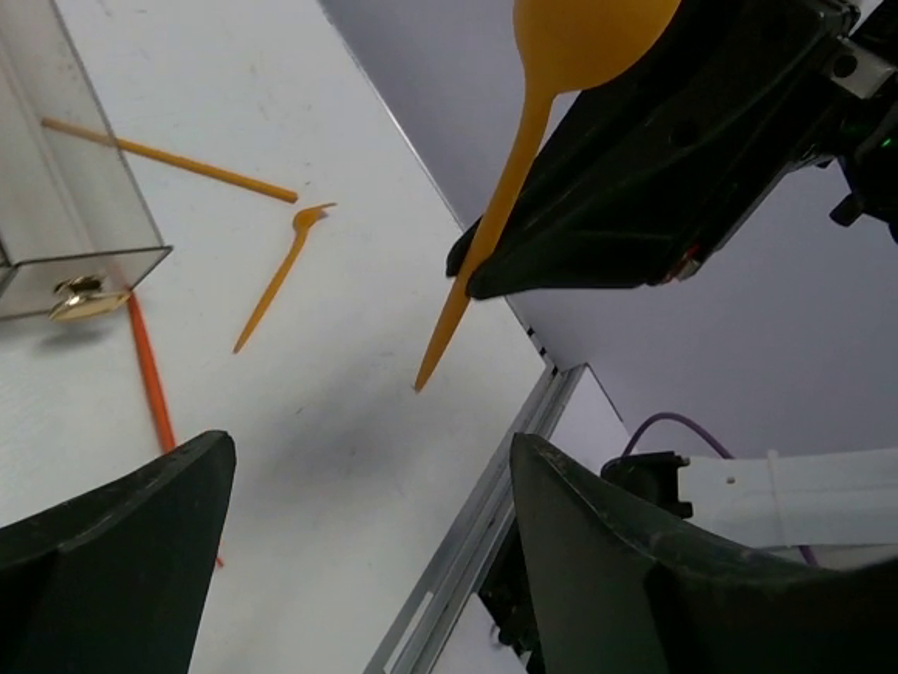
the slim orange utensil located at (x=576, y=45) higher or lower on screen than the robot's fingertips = higher
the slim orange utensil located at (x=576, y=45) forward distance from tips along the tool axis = 60 millimetres
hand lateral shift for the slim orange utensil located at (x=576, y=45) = right: 46 millimetres
